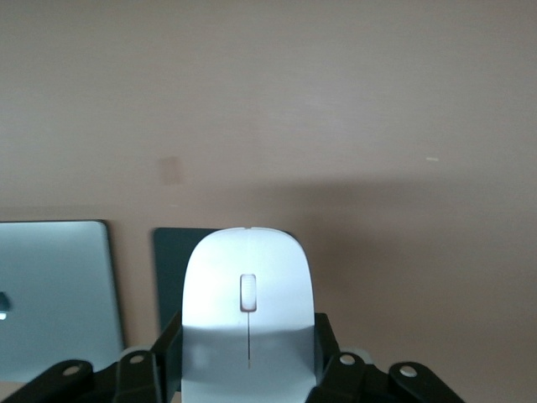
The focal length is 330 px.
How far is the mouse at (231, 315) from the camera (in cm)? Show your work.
True size ≈ 5.7 cm
Edge pixels: (182, 315), (314, 315)
Size in the image = 314 - 182 = 132 px
Depth = focal length * true size / size in the image = 330 * 5.7 / 132 = 14.2 cm
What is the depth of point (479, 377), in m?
0.34
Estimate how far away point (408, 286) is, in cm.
33.2
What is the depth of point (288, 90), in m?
0.32
